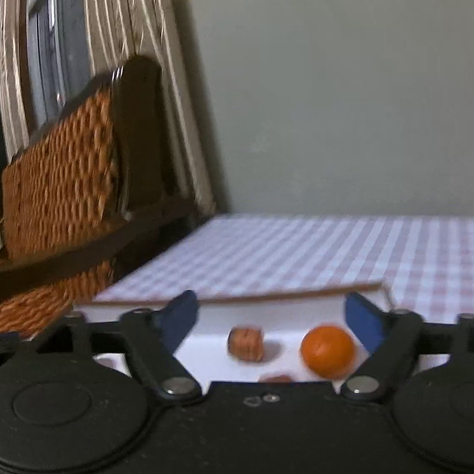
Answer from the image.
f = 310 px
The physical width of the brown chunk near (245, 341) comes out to 2.8 cm.
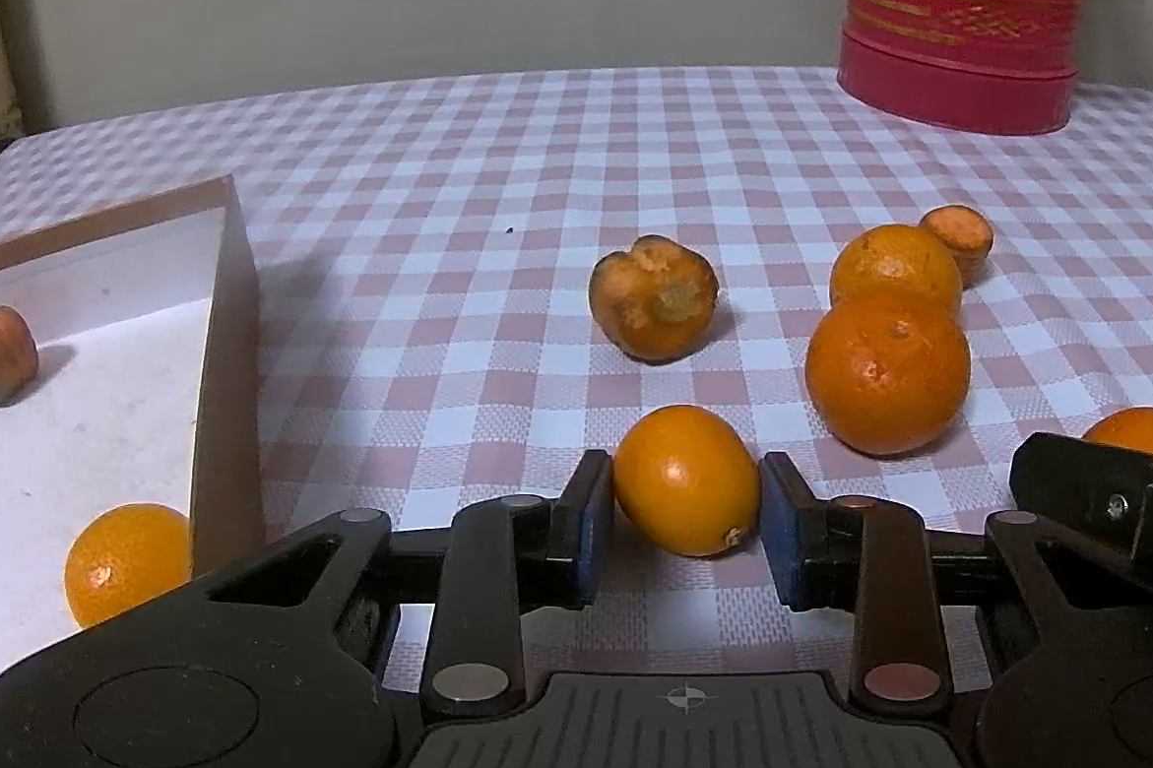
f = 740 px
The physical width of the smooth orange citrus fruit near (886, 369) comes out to 4.1 cm.
